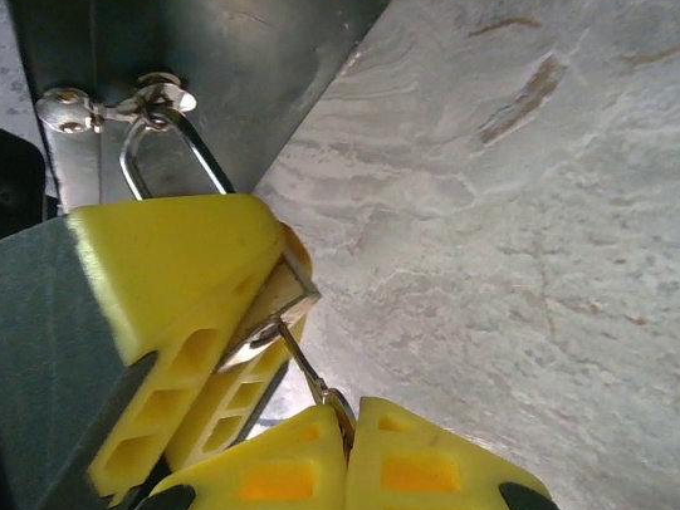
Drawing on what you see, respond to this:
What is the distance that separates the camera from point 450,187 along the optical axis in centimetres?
12.1

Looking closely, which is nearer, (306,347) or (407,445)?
(407,445)

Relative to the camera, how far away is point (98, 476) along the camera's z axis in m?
0.083

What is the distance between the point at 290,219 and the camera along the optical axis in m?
0.212

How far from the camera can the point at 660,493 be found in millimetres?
89

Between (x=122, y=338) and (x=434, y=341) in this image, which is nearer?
(x=122, y=338)

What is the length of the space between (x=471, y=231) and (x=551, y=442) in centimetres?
5.1

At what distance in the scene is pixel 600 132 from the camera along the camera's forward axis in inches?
3.33

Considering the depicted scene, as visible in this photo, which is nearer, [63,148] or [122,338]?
[122,338]

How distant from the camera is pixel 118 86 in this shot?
114mm

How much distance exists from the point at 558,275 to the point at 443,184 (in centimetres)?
3.8

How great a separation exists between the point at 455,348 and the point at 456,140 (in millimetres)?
55

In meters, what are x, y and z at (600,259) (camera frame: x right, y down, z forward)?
(0.048, 0.001, 0.090)

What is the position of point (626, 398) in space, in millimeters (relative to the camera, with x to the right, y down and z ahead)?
(53, 27, 91)

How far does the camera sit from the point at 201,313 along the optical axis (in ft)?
0.300

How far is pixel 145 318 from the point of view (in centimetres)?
8.5

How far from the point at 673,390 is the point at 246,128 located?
0.139m
